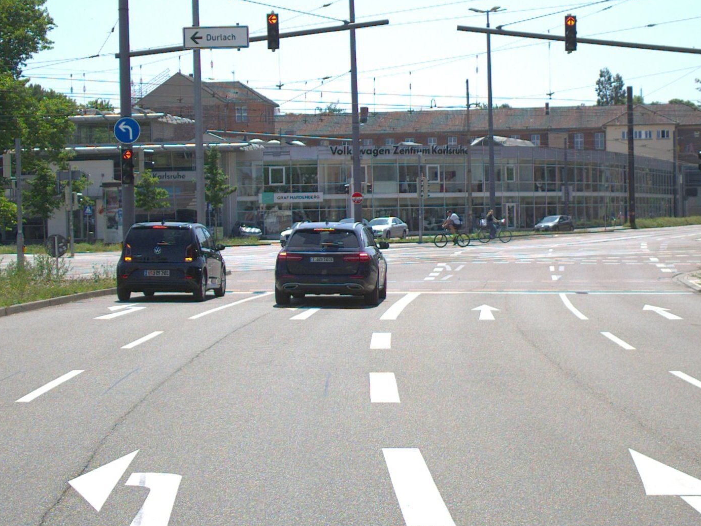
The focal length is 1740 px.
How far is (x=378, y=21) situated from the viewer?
132ft

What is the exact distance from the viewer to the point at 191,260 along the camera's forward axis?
3200 cm

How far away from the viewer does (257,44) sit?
39836 mm

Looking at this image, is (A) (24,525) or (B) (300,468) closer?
(A) (24,525)

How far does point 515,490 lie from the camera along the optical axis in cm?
1009

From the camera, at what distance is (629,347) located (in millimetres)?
21132

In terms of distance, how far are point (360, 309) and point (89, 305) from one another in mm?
4707

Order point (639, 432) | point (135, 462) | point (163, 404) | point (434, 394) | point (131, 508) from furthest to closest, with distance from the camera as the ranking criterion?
point (434, 394) > point (163, 404) > point (639, 432) > point (135, 462) > point (131, 508)

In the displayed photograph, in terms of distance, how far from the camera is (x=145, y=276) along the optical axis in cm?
3184

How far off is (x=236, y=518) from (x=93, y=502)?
3.56ft

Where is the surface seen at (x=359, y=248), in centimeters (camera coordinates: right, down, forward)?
(15, -26, 3025)

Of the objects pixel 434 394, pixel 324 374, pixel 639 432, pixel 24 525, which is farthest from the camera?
pixel 324 374

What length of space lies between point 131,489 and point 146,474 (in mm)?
619

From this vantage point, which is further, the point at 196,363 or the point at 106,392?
the point at 196,363

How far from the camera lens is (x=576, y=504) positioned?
9526 millimetres

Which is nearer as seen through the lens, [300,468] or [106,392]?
[300,468]

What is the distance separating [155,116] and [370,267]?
11.2m

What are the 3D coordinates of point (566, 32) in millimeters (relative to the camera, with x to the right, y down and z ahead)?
(4999, -5289, 40117)

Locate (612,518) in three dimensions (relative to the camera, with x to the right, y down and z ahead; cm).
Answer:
(138, 134, 917)

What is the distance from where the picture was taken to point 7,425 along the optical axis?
13175 mm

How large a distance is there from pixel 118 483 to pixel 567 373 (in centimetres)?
813

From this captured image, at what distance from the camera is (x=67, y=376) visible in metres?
16.8

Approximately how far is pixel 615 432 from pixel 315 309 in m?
16.3
